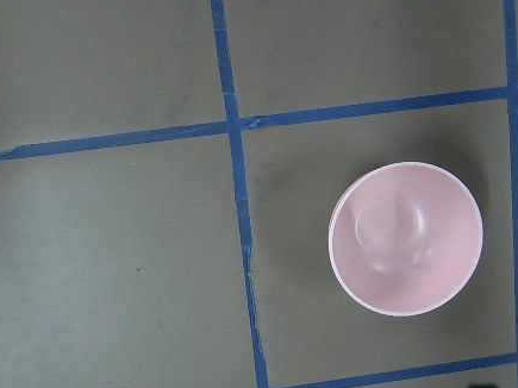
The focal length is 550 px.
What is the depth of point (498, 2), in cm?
44.9
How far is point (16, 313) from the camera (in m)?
0.46
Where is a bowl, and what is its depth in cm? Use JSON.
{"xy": [405, 224], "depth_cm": 47.0}
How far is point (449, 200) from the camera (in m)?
0.44
